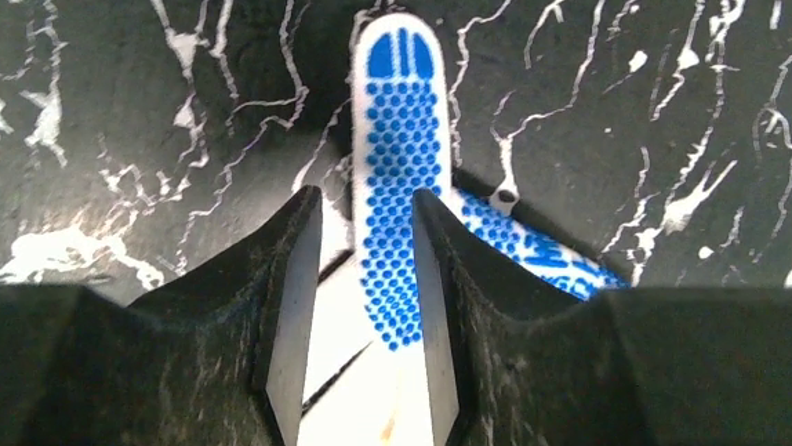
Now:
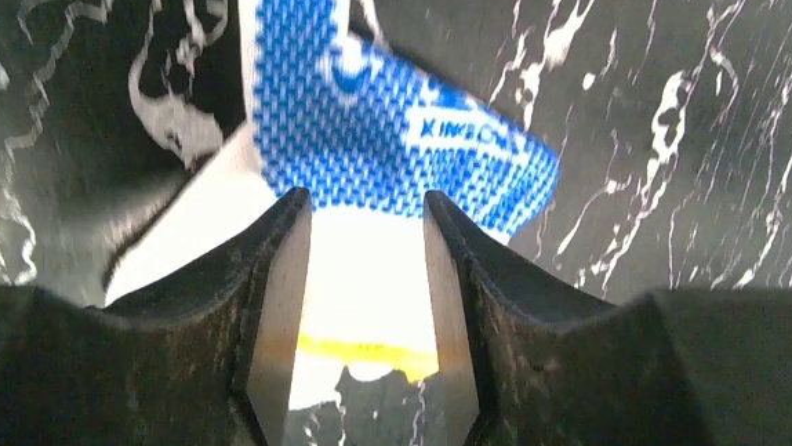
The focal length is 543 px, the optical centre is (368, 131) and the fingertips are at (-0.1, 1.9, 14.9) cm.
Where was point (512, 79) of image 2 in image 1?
[628, 236]
